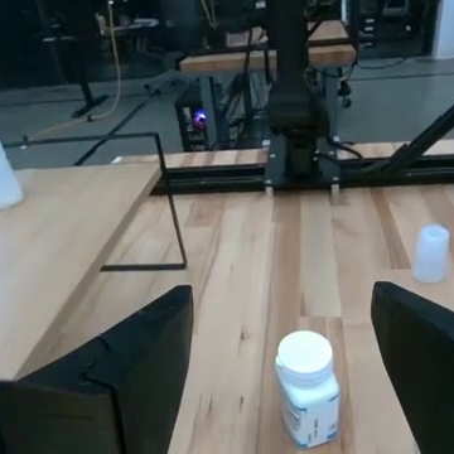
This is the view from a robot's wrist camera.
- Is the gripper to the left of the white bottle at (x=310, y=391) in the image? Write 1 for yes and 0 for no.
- 1
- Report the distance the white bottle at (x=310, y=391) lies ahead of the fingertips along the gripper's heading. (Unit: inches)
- About 5.4 in.
